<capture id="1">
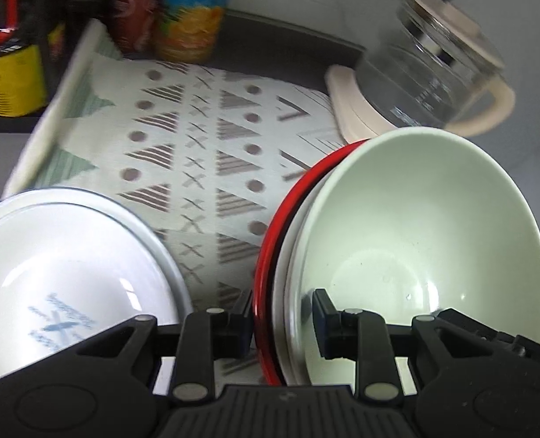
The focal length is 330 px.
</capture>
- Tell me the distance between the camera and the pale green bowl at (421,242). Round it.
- I'd estimate 0.17 m.
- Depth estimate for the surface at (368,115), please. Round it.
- About 0.36 m from the camera.
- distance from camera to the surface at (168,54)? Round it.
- The surface at (168,54) sits about 0.34 m away.
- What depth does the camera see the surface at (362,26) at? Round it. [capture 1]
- Its depth is about 0.41 m.
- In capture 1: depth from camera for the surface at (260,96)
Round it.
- Somewhere near 0.36 m.
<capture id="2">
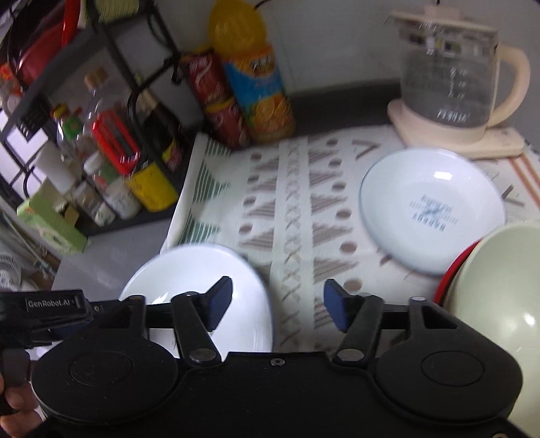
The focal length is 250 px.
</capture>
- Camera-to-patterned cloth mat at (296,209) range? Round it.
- I'd say 0.30 m.
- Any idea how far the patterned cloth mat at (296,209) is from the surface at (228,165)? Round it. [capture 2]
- Roughly 0.15 m in a straight line.
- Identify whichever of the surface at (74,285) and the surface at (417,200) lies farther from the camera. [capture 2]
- I think the surface at (74,285).
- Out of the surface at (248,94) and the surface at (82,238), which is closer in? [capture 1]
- Going with the surface at (82,238).
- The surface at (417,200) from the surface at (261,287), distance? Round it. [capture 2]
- roughly 0.20 m
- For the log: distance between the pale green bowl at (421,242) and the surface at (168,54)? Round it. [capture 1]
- They're about 0.33 m apart.
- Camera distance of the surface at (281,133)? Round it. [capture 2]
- About 0.38 m.
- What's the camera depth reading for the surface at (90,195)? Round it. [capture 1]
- Roughly 0.20 m from the viewpoint.
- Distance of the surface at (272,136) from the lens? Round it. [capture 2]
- Around 0.38 m.
